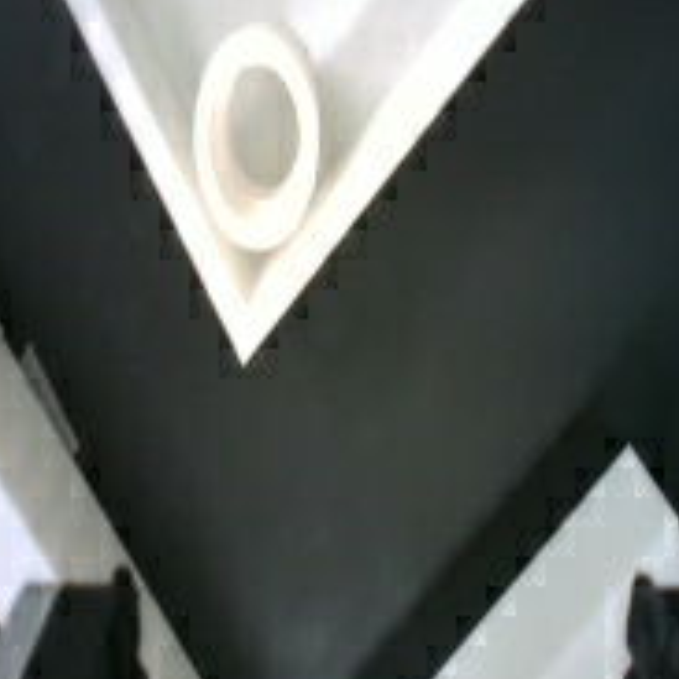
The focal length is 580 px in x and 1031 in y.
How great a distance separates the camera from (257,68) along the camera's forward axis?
0.188 meters

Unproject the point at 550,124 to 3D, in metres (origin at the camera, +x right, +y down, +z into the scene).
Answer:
(0.070, -0.040, 0.194)

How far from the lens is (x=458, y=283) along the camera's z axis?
8.02 inches

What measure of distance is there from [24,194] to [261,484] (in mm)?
97

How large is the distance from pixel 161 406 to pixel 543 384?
0.137 m

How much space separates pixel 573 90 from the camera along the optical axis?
0.630ft

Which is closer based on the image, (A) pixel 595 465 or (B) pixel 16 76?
(B) pixel 16 76

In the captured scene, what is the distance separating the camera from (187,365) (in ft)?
0.680

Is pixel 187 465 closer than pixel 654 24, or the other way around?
pixel 654 24

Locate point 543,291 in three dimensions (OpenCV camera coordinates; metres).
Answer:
(0.071, -0.010, 0.205)

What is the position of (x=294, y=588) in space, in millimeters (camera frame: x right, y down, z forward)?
(-17, 53, 224)

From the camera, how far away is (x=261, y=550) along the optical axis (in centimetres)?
22.0

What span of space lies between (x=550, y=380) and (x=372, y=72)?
3.52 inches

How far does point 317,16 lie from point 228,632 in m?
0.132

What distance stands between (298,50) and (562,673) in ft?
0.501

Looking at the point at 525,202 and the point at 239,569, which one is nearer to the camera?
the point at 525,202

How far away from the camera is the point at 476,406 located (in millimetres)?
212

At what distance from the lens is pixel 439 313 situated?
20.6 cm

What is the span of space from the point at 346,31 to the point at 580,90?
0.078 metres

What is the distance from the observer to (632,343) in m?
0.208

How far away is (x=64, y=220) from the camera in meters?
0.197
